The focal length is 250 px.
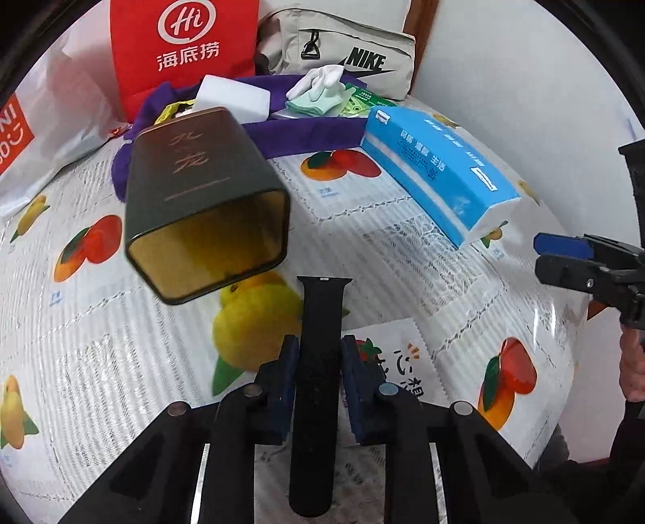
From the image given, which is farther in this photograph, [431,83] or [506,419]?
[431,83]

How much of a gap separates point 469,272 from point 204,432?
0.666 ft

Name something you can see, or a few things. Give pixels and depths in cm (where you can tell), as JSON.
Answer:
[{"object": "fruit-print tablecloth", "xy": [81, 362]}, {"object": "white sachet", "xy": [403, 355], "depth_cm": 13.4}, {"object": "black watch strap", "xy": [322, 306], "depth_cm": 13.8}, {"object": "dark tin", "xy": [201, 193], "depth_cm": 9.3}]

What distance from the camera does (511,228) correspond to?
0.746 ft

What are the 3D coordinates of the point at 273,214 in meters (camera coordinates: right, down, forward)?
(-0.021, -0.031, 0.114)

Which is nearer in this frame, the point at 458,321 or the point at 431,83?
the point at 458,321

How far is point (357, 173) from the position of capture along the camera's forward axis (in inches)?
8.69

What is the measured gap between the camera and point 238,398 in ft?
0.24

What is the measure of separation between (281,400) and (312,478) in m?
0.05

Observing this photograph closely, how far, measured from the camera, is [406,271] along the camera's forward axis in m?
0.17

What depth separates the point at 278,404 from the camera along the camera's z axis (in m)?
0.07

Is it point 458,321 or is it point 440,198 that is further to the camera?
point 440,198

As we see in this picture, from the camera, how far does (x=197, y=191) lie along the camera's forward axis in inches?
3.66

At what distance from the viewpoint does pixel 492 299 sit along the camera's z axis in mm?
166

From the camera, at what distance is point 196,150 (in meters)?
0.11

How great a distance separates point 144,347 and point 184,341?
0.089ft

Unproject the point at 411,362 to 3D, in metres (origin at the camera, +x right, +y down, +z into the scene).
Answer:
(0.054, 0.048, 0.131)

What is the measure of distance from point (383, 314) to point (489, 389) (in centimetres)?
9.6
